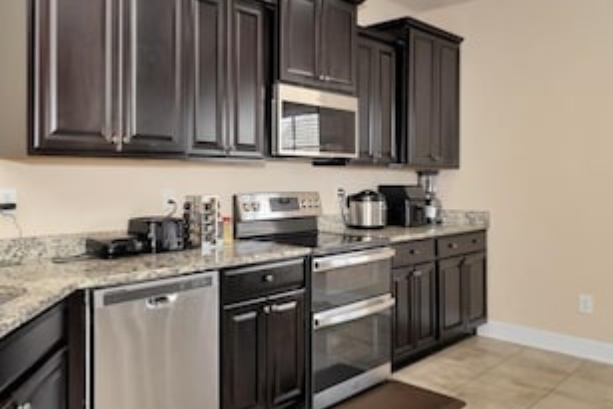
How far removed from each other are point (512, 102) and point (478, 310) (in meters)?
1.69

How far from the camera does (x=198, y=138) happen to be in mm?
2736

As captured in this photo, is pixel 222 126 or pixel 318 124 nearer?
pixel 222 126

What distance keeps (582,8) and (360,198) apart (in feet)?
7.00

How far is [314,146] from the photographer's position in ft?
11.0

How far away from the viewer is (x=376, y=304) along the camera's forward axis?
11.0 feet

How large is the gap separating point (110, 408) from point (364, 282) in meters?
1.67

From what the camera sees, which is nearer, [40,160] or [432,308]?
[40,160]

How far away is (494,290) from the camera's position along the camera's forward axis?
4.60 metres

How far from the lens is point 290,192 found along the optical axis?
3728 millimetres

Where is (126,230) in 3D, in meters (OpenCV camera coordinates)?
(-0.95, 0.13, 2.73)

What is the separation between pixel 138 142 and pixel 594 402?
295cm

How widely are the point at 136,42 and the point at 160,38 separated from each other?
134 mm

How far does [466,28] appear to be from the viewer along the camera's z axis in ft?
15.2

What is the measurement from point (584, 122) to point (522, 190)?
668mm

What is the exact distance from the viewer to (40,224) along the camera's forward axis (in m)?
2.44

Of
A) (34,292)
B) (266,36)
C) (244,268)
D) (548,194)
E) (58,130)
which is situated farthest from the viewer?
(548,194)

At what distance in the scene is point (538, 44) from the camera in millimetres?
4253

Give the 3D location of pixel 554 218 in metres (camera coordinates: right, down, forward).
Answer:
(1.85, 0.09, 4.26)

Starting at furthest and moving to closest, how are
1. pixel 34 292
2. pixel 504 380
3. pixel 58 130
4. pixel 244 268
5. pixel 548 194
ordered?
pixel 548 194, pixel 504 380, pixel 244 268, pixel 58 130, pixel 34 292

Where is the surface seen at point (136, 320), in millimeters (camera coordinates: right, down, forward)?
(-682, 454, 2088)

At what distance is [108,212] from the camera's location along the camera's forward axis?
2.71 metres

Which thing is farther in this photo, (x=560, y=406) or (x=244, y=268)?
(x=560, y=406)
